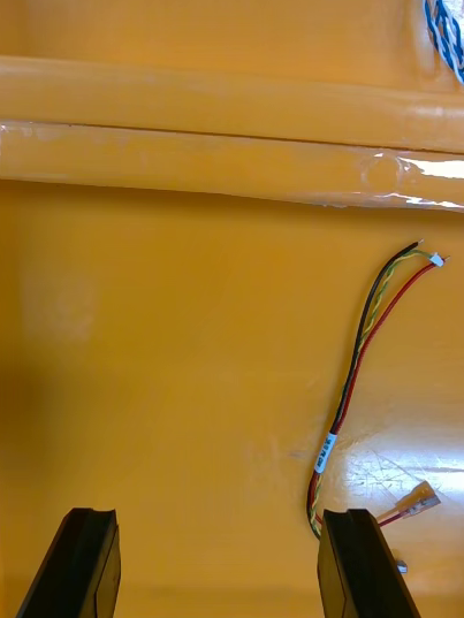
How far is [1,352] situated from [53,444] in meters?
0.054

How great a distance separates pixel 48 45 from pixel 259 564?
274mm

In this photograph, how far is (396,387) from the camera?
0.729ft

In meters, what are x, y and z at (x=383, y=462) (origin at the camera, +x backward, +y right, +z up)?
(-0.237, 0.079, -0.079)

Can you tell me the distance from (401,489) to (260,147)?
0.666 ft

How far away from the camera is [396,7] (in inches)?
6.56

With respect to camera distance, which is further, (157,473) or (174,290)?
(157,473)

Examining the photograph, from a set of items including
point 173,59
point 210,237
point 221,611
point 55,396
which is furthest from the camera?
point 221,611

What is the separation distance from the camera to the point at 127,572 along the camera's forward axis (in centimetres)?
25.7

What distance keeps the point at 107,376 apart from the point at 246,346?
0.222 ft

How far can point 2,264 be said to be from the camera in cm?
19.5

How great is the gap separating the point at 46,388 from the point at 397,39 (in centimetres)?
21.1

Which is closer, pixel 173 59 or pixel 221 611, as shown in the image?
pixel 173 59

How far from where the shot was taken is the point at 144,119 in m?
0.117

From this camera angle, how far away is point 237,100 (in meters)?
0.117

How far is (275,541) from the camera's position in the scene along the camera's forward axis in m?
0.253

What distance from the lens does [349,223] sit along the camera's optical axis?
19.5 cm

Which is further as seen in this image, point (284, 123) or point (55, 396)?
point (55, 396)

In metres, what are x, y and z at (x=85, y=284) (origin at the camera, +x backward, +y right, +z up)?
(-0.199, -0.065, 0.011)

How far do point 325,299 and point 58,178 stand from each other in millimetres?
126

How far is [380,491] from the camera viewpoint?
0.244 m

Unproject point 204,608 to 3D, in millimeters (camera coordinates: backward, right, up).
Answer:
(-268, -16, -177)

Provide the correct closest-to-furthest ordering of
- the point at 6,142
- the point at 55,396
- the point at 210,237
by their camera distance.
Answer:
the point at 6,142
the point at 210,237
the point at 55,396
